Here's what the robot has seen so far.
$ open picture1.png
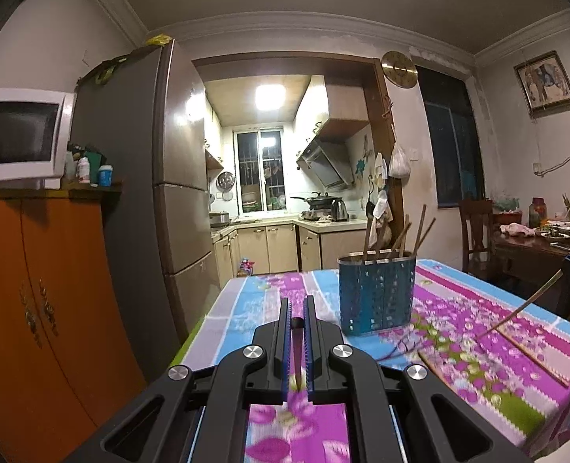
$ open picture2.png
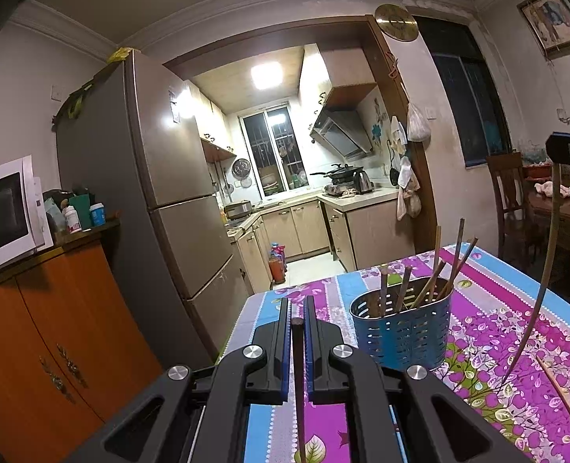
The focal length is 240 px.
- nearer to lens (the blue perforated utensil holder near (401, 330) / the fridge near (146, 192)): the blue perforated utensil holder
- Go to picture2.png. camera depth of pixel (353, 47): 57 inches
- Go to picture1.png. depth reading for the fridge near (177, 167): 37 inches
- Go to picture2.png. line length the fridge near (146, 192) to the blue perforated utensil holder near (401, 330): 33 inches
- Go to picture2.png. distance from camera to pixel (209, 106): 97 inches
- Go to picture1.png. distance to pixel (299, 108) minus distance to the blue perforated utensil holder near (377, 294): 102 inches
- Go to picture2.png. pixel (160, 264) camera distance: 32 inches
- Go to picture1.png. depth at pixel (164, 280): 34 inches
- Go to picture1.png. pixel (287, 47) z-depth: 56 inches
